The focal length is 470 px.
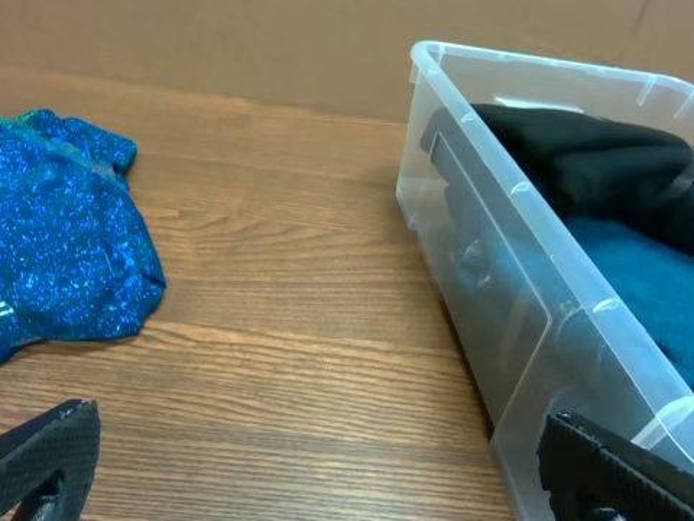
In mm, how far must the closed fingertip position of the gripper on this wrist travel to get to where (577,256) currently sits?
147

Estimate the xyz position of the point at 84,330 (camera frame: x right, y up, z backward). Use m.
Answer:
(-0.150, -0.040, -0.260)

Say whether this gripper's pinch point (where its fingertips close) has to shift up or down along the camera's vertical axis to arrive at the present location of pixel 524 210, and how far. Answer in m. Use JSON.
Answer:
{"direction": "up", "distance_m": 0.058}

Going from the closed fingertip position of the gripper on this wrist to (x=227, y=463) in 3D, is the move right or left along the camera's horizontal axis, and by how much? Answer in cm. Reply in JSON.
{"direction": "left", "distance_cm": 5.5}

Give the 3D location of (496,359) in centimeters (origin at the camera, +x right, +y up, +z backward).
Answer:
(8.5, -5.6, -27.2)

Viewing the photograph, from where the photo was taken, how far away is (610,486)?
0.076m

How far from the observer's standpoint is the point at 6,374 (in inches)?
9.80

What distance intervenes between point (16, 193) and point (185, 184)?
14.5cm

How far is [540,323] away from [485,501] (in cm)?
10.2

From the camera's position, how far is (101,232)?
294mm

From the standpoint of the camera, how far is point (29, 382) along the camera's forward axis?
0.248 meters

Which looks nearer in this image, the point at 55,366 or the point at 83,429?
the point at 83,429

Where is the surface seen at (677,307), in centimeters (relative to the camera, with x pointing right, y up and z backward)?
(20.1, -2.9, -29.3)

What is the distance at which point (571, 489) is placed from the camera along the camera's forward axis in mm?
87

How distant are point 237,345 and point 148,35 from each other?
42.7 centimetres

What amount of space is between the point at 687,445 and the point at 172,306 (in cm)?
27.4

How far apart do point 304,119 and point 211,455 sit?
0.423 metres

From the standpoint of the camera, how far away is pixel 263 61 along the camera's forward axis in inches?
21.96

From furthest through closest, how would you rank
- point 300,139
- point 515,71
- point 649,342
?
point 300,139 > point 515,71 > point 649,342

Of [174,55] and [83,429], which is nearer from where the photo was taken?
[83,429]

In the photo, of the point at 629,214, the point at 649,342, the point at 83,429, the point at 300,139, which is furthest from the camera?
the point at 300,139

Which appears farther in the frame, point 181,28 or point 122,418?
point 181,28

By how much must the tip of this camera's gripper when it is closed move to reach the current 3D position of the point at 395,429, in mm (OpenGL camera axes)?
(33, -63, -176)

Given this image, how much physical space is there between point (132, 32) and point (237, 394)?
1.535ft

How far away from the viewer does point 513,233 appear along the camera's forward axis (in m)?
0.247

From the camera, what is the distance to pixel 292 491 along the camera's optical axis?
0.765ft

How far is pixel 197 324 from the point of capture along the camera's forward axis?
300 mm
